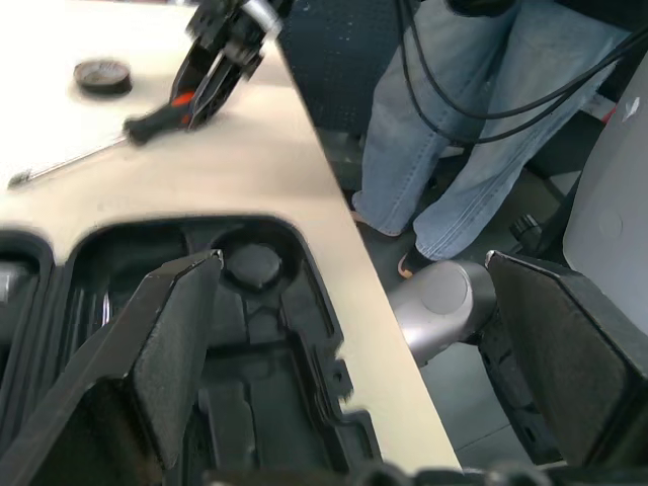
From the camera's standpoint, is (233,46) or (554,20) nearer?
(233,46)

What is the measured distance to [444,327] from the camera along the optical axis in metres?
0.41

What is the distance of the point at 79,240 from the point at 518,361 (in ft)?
0.78

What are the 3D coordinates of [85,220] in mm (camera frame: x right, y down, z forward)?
(-160, -17, 265)

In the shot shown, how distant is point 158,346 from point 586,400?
7.3cm

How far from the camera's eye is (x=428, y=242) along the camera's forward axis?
3.319 feet

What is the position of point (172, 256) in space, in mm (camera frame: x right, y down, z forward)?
(-95, 7, 250)

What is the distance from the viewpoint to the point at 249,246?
0.26 m

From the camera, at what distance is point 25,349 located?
0.19 meters

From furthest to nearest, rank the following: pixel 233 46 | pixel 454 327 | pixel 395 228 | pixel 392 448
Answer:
pixel 395 228
pixel 454 327
pixel 233 46
pixel 392 448

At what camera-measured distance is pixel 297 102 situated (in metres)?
0.41

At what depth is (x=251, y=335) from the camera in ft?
0.74

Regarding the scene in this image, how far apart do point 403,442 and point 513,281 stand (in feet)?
0.48

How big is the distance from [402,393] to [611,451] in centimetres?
16.6

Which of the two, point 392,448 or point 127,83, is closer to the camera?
point 392,448

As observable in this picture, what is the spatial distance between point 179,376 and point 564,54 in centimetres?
75.2

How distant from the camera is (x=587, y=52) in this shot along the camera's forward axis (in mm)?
604

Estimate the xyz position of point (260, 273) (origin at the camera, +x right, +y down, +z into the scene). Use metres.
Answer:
(-0.039, 0.018, 0.249)

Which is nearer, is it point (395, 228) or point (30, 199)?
point (30, 199)

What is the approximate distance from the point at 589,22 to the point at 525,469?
74.5cm

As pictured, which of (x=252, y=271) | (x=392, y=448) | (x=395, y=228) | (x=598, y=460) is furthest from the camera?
(x=395, y=228)

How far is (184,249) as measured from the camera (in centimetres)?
25.0

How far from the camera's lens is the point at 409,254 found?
1070 mm
